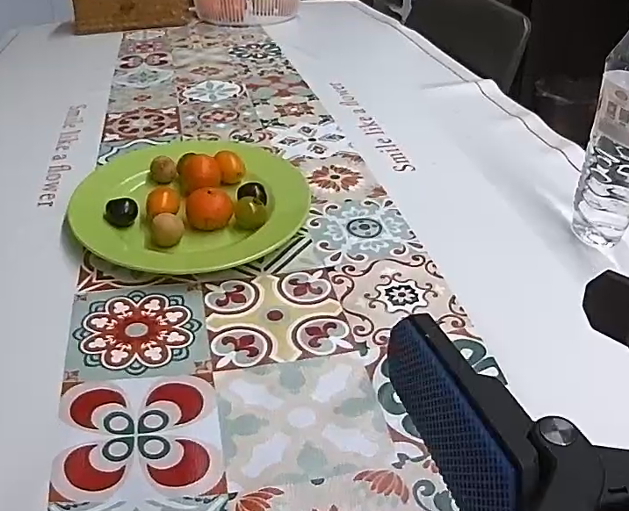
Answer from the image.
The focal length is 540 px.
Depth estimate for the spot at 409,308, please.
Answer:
41 centimeters
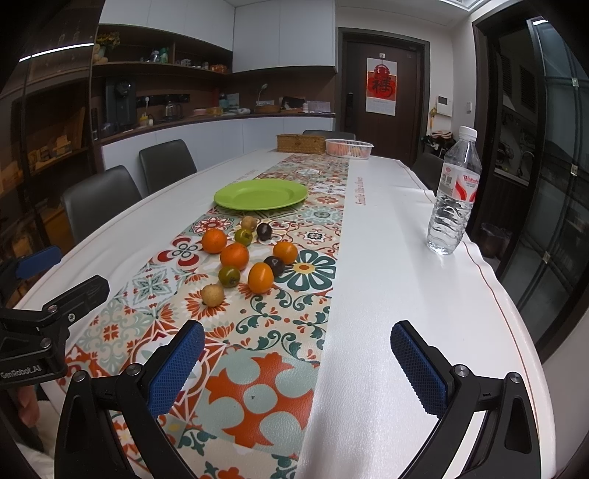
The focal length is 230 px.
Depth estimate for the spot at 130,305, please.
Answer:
23 centimeters
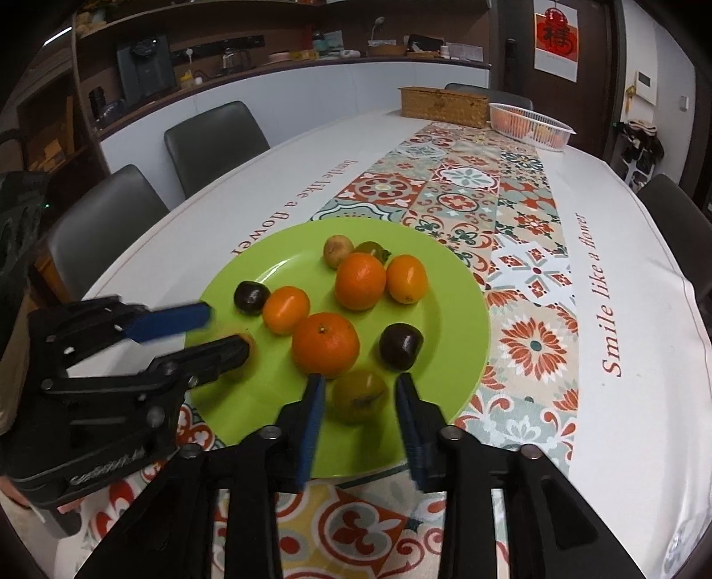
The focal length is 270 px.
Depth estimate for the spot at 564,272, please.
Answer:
22 centimeters
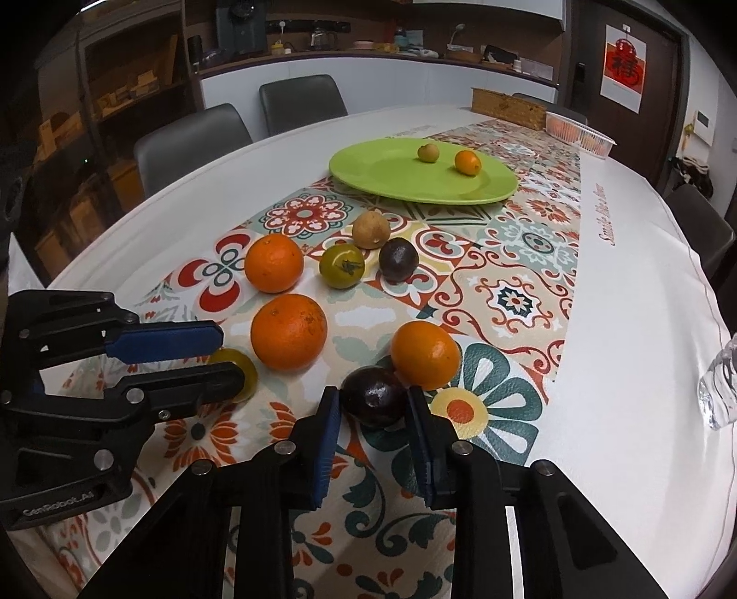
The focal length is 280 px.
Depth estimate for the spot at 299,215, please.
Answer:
25 centimeters
